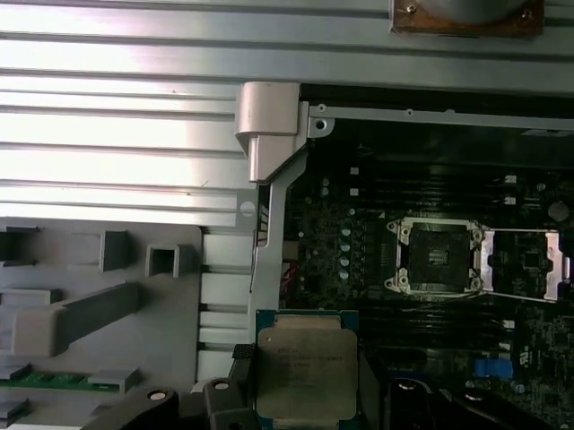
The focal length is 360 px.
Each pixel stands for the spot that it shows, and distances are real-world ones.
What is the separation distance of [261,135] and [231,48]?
0.744 ft

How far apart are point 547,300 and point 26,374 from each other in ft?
1.60

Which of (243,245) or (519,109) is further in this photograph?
(243,245)

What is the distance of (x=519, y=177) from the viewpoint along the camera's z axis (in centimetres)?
34.5

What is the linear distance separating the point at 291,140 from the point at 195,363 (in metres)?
0.27

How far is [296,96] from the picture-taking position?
20.0cm

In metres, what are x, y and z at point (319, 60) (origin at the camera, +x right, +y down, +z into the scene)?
(0.037, -0.169, 0.377)

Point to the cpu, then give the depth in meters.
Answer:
[307, 366], 0.150 meters

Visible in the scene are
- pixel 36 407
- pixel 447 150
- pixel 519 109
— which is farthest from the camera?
pixel 36 407

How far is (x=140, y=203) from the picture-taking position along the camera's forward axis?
1.223 ft

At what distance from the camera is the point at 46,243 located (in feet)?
1.20

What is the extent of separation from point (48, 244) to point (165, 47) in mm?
241

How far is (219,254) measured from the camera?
0.37 m

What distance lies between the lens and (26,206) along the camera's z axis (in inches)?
14.74

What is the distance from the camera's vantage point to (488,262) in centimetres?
33.3

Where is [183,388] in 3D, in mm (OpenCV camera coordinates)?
(-102, 171, 356)

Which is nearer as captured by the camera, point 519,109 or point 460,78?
point 519,109

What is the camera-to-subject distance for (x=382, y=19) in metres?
0.38
